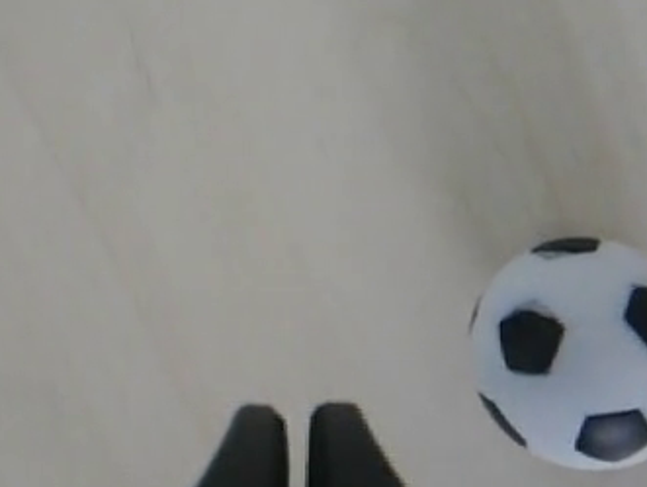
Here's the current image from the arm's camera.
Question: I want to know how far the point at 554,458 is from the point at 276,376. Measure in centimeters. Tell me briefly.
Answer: approx 5.9cm

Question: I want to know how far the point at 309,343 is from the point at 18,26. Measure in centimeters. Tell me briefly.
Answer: approx 8.2cm

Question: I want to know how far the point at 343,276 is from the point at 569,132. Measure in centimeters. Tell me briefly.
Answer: approx 4.7cm

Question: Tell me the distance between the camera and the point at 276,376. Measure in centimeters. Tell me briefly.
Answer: Somewhere near 18.1cm.

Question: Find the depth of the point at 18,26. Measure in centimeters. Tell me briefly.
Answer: Close to 18.3cm.

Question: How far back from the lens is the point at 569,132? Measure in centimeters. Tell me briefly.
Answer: Maybe 16.0cm.

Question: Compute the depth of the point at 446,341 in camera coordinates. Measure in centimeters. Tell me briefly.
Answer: It's 17.1cm away.

